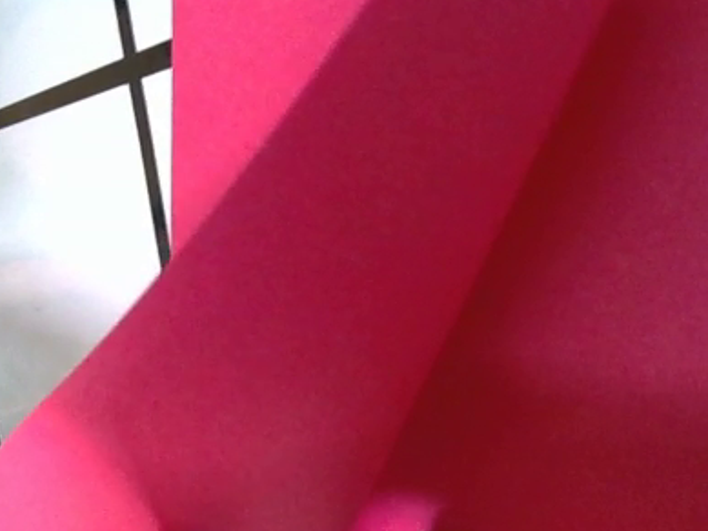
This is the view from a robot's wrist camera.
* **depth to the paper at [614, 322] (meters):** 0.072
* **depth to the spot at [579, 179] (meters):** 0.072
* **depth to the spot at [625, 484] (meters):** 0.074
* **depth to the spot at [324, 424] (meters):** 0.090
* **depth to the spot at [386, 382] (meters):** 0.087
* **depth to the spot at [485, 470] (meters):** 0.084
